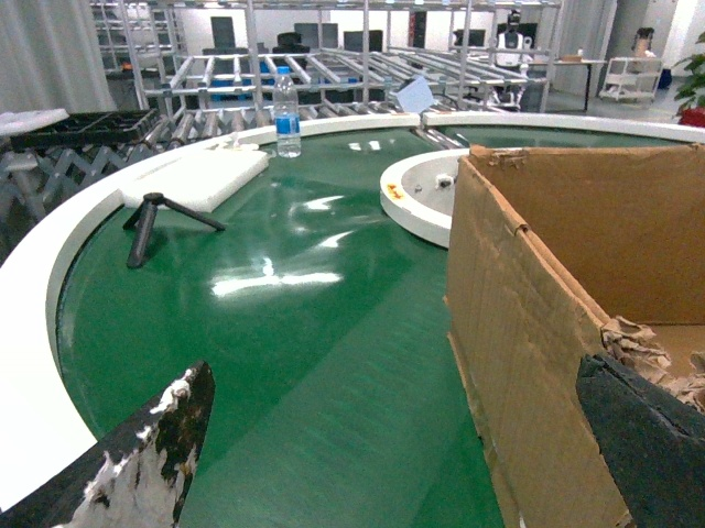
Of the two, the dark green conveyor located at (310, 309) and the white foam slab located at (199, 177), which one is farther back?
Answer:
white foam slab
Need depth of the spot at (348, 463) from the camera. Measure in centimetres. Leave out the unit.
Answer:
35.7
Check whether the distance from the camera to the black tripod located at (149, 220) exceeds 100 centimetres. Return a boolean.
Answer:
False
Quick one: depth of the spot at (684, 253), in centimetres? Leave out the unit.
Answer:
45.5
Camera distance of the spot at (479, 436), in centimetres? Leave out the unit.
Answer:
37.5
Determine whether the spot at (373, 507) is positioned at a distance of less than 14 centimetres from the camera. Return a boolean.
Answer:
False
